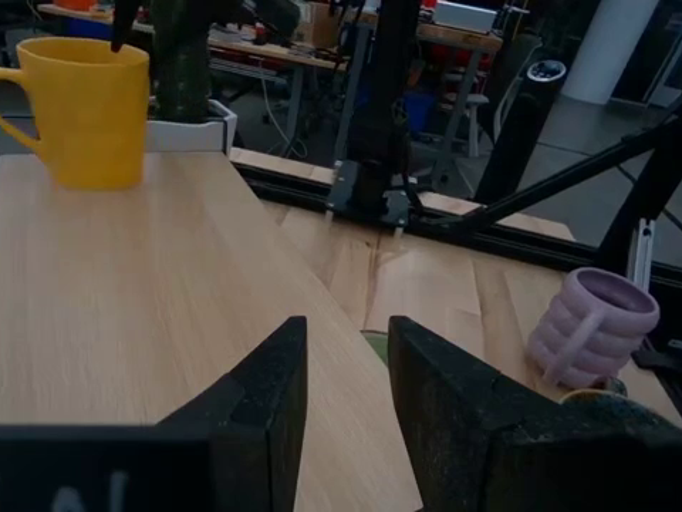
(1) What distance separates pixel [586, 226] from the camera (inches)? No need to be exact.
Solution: Depth: 114 inches.
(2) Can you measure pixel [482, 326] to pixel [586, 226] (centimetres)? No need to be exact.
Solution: 271 centimetres
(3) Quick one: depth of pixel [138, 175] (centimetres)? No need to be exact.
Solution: It's 37 centimetres away.
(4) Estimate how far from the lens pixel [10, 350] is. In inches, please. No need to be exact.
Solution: Depth: 8 inches.
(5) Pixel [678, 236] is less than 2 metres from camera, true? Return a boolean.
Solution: false
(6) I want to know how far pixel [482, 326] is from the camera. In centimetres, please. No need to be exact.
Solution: Somewhere near 55 centimetres.
